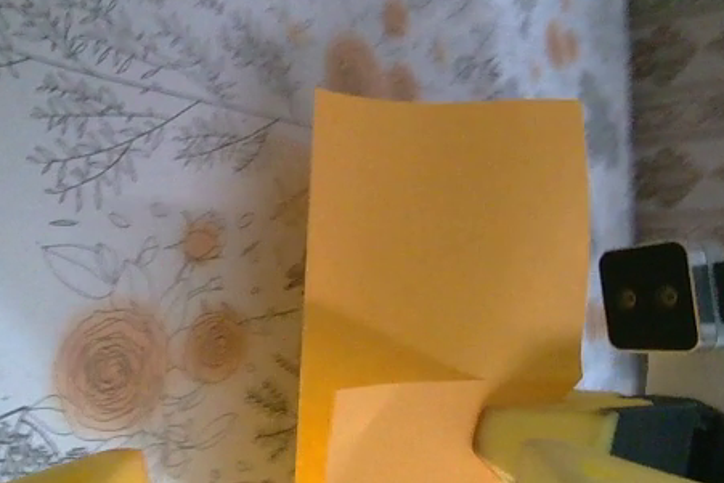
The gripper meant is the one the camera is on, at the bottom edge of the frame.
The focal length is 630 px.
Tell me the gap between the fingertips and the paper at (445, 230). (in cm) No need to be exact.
12 cm
